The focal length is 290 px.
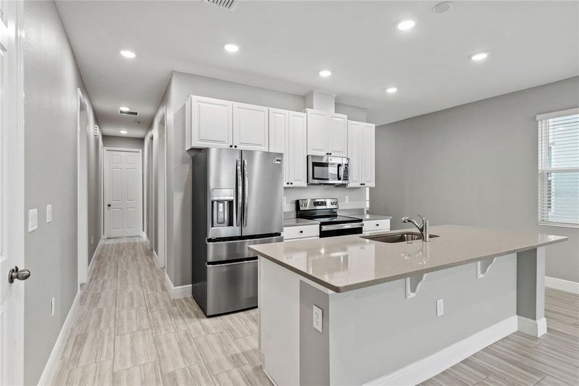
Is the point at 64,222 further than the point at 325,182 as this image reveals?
No

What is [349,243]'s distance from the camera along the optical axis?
223 cm

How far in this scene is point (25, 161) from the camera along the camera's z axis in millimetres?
1561

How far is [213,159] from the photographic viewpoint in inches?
118

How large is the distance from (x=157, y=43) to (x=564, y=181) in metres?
5.12

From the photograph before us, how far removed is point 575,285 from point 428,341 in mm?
3079

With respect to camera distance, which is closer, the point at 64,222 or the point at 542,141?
the point at 64,222

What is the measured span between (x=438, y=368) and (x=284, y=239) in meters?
1.96

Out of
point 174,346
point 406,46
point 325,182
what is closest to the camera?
point 174,346

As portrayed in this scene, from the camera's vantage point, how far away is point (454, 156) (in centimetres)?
504

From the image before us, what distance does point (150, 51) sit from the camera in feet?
9.83

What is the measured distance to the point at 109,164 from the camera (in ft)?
24.1

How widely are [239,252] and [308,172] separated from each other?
1.63m

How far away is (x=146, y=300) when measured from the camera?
3.45 metres

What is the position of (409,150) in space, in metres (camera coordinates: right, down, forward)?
(2.42, -0.85, 5.87)

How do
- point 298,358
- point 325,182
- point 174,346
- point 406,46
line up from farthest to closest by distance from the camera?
point 325,182, point 406,46, point 174,346, point 298,358

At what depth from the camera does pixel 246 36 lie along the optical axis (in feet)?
8.89

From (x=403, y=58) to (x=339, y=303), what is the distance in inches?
111

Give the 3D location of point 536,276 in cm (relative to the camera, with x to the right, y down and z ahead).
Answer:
(220, 75, 260)

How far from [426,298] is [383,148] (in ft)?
16.3

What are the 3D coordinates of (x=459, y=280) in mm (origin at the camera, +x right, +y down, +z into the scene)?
(1322, 682, 2260)

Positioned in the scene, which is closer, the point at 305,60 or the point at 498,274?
the point at 498,274

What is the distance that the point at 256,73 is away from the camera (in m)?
3.56
